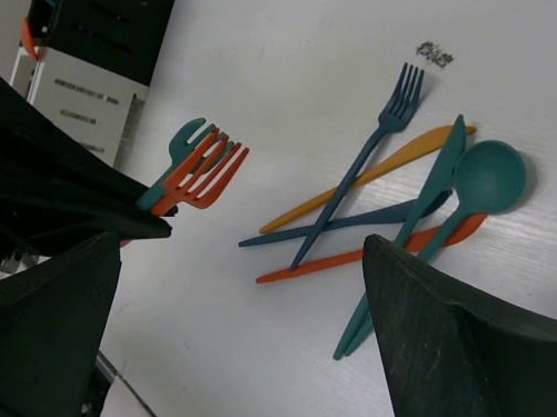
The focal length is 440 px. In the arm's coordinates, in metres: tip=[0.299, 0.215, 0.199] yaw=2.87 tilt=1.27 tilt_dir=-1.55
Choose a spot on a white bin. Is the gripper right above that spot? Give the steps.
White bin: pixel (86, 107)
Spot straight below the gripper: (444, 277)
Gap right in the picture ≈ -0.358 m
Gap up in the picture ≈ 0.209 m
Picture right, in the arm's axes = (cos(yaw), sin(yaw)) = (cos(2.87), sin(2.87)) = (-0.963, 0.268)
Picture up, in the arm's axes = (-sin(yaw), cos(yaw)) = (-0.268, -0.963)
Move = gap right * picture right + gap up * picture up = -0.358 * (-0.963, 0.268) + 0.209 * (-0.268, -0.963) = (0.289, -0.297) m
Goal = tip + move = (0.299, 0.215) + (0.289, -0.297) = (0.588, -0.082) m
Length of the move = sqrt(0.289^2 + (-0.297)^2) = 0.414 m
Lined up (within 0.02 m)? 0.414 >= 0.02, so no
